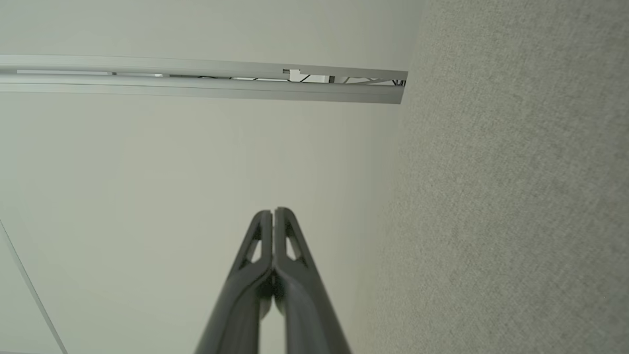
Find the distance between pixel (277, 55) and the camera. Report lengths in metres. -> approx. 0.643 metres
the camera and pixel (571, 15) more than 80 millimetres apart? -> yes
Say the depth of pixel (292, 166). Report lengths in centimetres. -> approx. 74.9 centimetres
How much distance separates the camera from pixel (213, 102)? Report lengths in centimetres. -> approx. 66.7 centimetres
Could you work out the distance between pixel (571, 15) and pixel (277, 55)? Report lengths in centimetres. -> approx. 53.8 centimetres
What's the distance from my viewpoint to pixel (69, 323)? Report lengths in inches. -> approx. 37.5 inches
